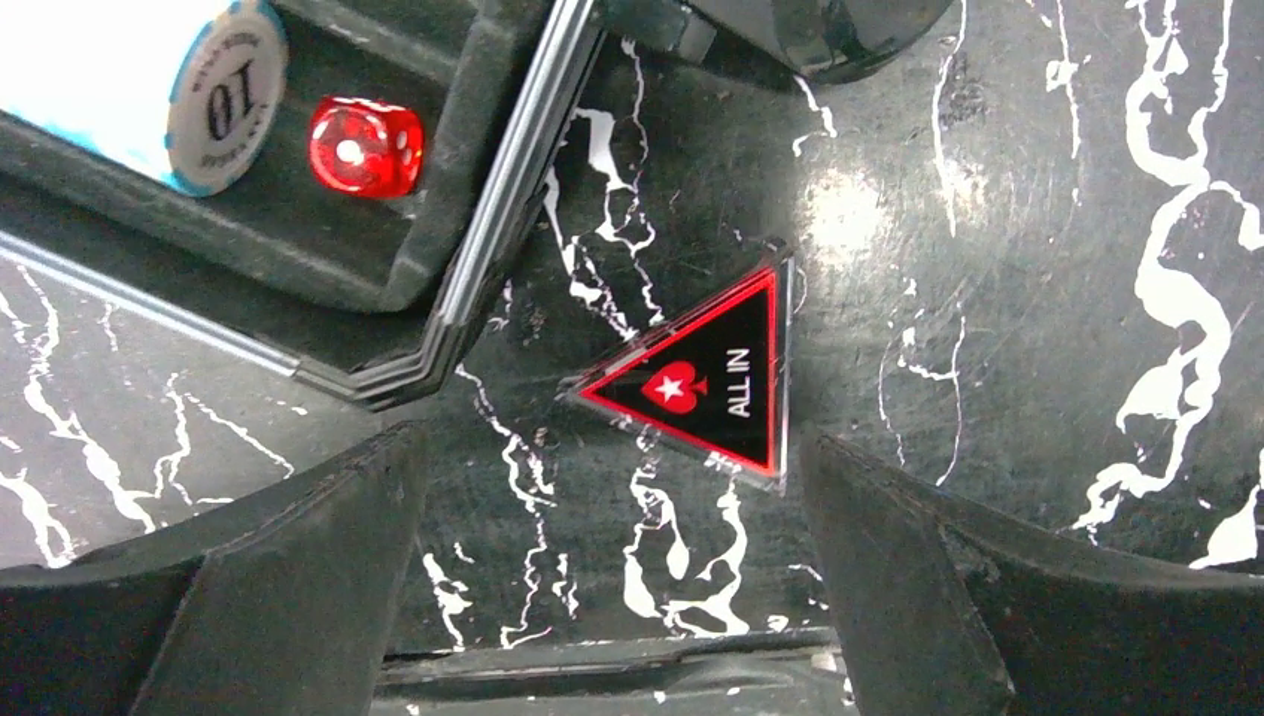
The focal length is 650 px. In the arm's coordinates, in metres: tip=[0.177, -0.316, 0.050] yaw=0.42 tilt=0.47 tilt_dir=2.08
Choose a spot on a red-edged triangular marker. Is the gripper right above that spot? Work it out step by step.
Red-edged triangular marker: at (690, 381)
Spot straight below the gripper: (615, 392)
Gap right in the image ~ 0.020 m
Gap up in the image ~ 0.004 m
Image right, in the arm's axes = (cos(yaw), sin(yaw)) = (cos(0.42), sin(0.42)) = (0.913, 0.408)
Image up, in the arm's axes = (-sin(yaw), cos(yaw)) = (-0.408, 0.913)
Move = gap right * image right + gap up * image up = 0.020 * (0.913, 0.408) + 0.004 * (-0.408, 0.913) = (0.017, 0.012) m
Goal = tip + move = (0.177, -0.316) + (0.017, 0.012) = (0.194, -0.304) m
Distance to move = sqrt(0.017**2 + 0.012**2) = 0.021 m
Lined up (within 0.02 m)? 0.021 >= 0.02, so no
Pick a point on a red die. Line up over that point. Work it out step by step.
Red die: at (365, 133)
Spot straight below the gripper: (615, 392)
Gap right in the image ~ -0.049 m
Gap up in the image ~ 0.067 m
Image right, in the arm's axes = (cos(yaw), sin(yaw)) = (cos(0.42), sin(0.42)) = (0.913, 0.408)
Image up, in the arm's axes = (-sin(yaw), cos(yaw)) = (-0.408, 0.913)
Move = gap right * image right + gap up * image up = -0.049 * (0.913, 0.408) + 0.067 * (-0.408, 0.913) = (-0.072, 0.041) m
Goal = tip + move = (0.177, -0.316) + (-0.072, 0.041) = (0.105, -0.275) m
Distance to move = sqrt((-0.072)**2 + 0.041**2) = 0.083 m
Already lined up (within 0.02 m)? 0.083 >= 0.02, so no
